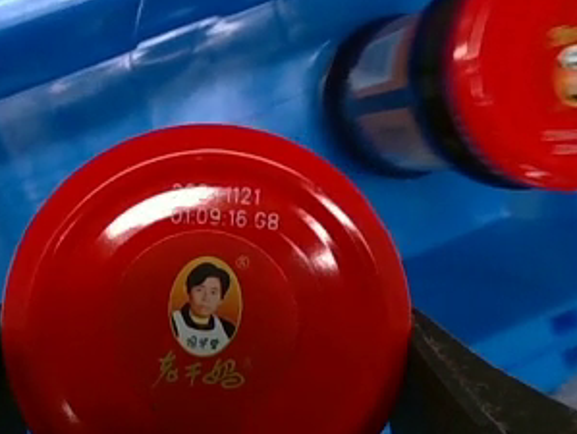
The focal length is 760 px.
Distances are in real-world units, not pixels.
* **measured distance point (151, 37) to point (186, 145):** 0.189 m
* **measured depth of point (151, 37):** 0.298 m
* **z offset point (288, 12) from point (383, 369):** 0.193 m
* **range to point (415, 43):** 0.217 m
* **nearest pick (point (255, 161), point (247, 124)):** point (255, 161)
